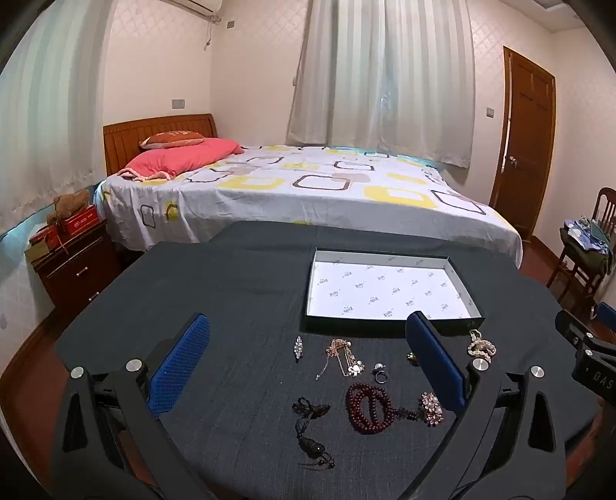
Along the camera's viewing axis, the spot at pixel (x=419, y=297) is 42.5 cm out.
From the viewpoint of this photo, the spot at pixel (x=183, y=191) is 83.1 cm away.
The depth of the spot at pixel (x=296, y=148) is 187.1 cm.
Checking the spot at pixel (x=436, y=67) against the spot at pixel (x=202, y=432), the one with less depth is the spot at pixel (x=202, y=432).
